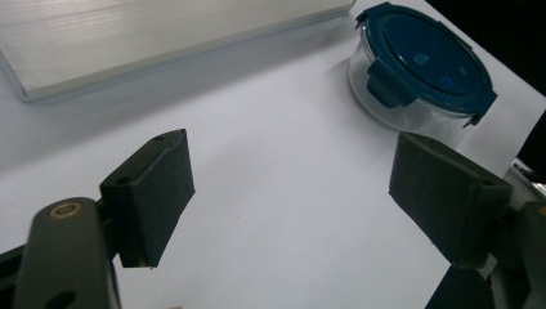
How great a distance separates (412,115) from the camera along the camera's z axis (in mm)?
302

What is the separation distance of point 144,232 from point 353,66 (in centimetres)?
29.9

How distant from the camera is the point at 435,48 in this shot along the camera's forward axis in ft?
0.936

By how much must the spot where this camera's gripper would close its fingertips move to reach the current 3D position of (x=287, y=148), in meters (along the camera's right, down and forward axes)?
(0.008, -0.001, 0.143)

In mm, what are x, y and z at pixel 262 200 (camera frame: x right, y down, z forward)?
(-9, 35, 218)

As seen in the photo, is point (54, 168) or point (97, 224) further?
point (54, 168)

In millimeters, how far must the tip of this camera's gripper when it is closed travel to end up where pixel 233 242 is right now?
114

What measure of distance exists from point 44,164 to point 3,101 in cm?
5.9

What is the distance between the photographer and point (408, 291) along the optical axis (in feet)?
0.716

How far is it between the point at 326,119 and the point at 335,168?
5.6 cm

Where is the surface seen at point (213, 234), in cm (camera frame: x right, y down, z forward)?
(-4.1, 5.5, 19.3)

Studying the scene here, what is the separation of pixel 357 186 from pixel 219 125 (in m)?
0.135

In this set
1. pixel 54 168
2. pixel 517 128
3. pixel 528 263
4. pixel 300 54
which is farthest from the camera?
pixel 517 128

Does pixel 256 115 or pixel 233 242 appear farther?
pixel 256 115

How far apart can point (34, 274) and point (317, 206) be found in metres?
0.199

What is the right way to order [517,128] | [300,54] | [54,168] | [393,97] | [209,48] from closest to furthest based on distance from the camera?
[54,168], [393,97], [209,48], [300,54], [517,128]

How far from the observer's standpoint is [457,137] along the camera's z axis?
0.341 meters

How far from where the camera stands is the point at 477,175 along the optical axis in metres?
0.075

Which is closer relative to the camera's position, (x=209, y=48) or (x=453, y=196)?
(x=453, y=196)

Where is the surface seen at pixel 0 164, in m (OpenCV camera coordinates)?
(-0.171, 0.006, 0.174)

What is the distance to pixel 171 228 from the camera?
9.1 centimetres

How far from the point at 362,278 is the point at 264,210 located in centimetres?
9.0

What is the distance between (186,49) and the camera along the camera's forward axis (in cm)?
25.5

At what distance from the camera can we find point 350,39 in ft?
1.239

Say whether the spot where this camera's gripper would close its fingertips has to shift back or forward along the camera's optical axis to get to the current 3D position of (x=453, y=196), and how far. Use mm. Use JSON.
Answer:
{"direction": "back", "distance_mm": 27}

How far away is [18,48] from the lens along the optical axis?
0.203 meters

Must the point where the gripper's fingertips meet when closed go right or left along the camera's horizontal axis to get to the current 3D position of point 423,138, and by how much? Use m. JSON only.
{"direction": "right", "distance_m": 0.048}
